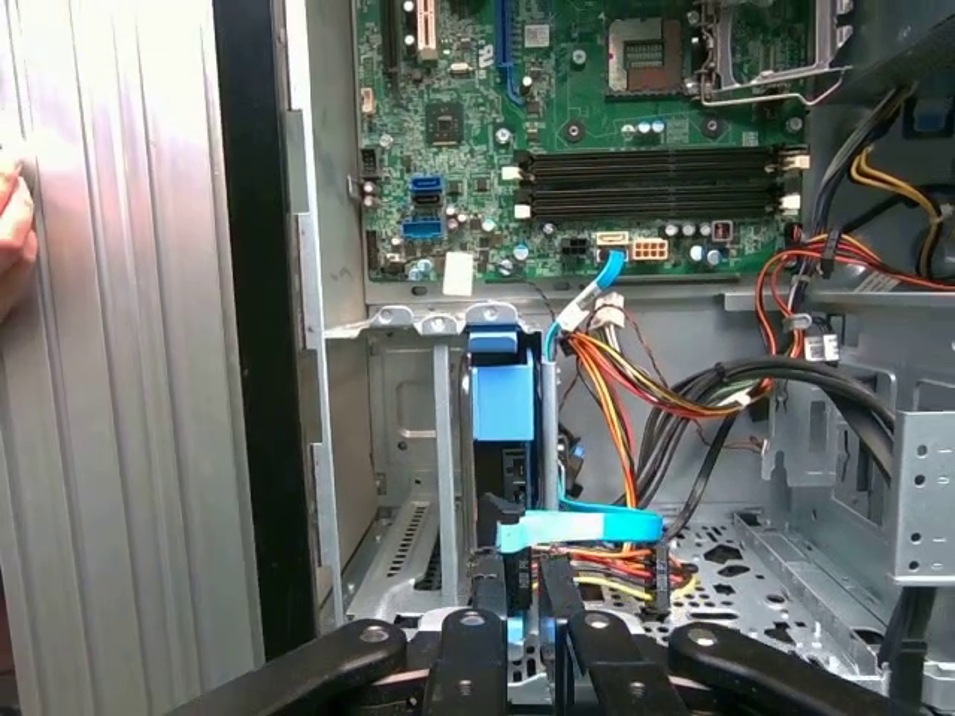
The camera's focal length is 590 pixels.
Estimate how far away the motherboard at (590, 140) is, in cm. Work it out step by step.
Real size ~ 24.5 cm
Opposite edges: (361, 140), (802, 140)
Size in pixels = 802 - 361 = 441 px
Depth = focal length * real size / size in pixels = 590 * 24.5 / 441 = 32.8 cm
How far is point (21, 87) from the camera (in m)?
0.363
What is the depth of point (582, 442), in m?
0.366
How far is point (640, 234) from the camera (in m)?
0.332
